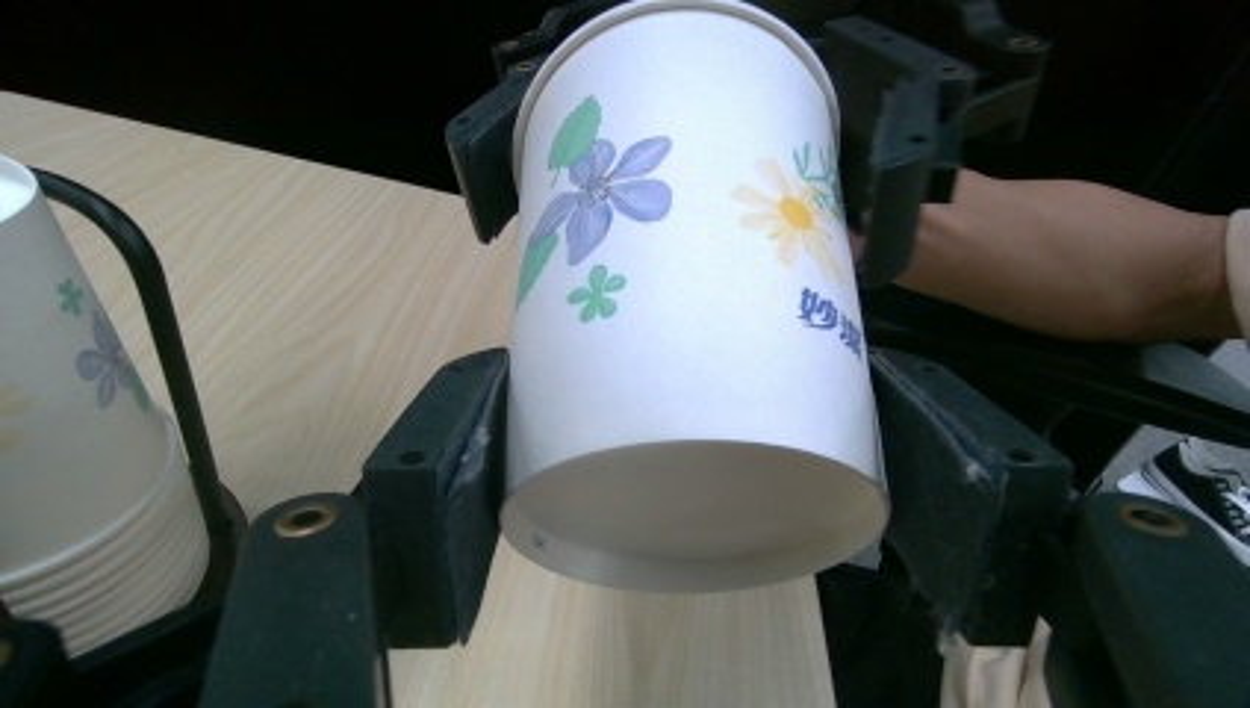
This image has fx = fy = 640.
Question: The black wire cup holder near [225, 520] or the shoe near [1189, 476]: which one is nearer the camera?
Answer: the black wire cup holder

